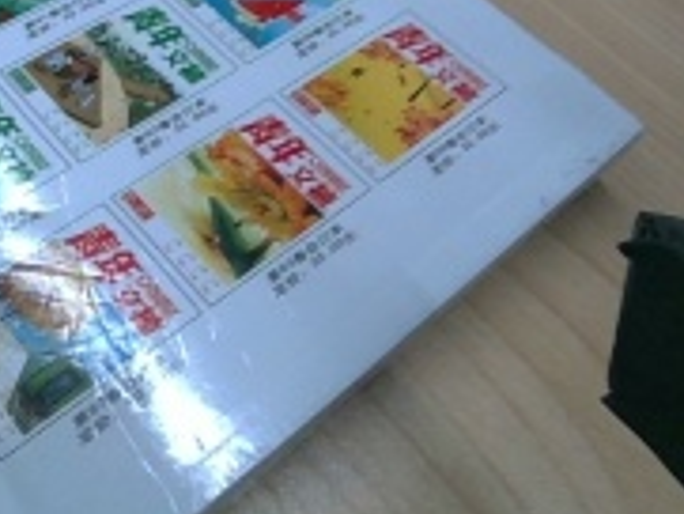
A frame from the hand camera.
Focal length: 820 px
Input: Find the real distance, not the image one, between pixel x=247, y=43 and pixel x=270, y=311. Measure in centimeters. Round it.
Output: 5 cm
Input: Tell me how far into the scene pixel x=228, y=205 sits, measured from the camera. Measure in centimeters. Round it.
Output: 13 cm
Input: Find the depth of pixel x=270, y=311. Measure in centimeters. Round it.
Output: 12 cm
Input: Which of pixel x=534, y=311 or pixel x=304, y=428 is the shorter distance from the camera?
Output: pixel x=304, y=428
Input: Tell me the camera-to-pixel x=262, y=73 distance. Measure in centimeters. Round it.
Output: 14 cm
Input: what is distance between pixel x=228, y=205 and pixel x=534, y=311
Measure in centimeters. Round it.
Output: 6 cm
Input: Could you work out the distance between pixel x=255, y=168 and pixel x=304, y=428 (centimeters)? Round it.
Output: 4 cm
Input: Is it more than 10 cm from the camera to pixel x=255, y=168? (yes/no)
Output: yes
